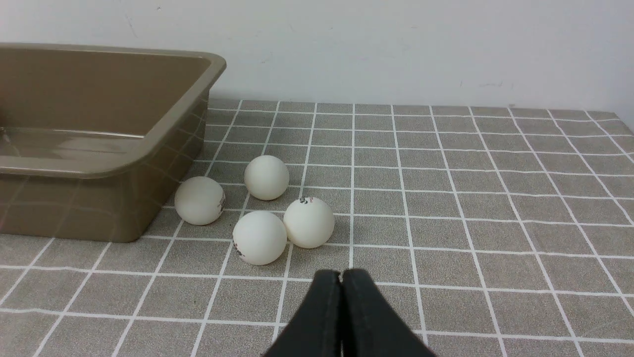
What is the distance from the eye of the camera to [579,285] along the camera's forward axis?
1.105 feet

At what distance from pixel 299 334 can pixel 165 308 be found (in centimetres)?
25.9

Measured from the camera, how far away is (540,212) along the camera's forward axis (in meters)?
0.41

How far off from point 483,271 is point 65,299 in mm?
306

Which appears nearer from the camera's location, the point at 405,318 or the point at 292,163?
the point at 405,318

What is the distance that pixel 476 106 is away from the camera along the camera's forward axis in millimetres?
588

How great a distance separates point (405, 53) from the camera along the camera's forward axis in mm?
553

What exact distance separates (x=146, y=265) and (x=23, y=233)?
4.45 inches

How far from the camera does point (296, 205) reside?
346 mm

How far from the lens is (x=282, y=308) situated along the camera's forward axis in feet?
1.03

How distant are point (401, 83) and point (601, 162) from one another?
243mm

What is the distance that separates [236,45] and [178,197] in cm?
26.2

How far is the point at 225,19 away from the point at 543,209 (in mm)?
405

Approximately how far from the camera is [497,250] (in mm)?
366

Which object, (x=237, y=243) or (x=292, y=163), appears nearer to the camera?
(x=237, y=243)

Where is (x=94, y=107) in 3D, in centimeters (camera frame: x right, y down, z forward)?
(-25.4, -8.7, 49.5)

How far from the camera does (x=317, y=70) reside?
0.57 metres

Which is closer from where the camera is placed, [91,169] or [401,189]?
[91,169]

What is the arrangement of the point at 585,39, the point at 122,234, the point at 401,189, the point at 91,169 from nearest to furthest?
the point at 91,169
the point at 122,234
the point at 401,189
the point at 585,39

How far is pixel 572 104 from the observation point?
58.4cm

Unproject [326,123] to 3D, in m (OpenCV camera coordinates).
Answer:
(0.000, -0.077, 0.542)

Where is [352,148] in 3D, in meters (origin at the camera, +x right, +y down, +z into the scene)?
(0.028, -0.042, 0.493)

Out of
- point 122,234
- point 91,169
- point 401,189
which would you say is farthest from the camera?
point 401,189
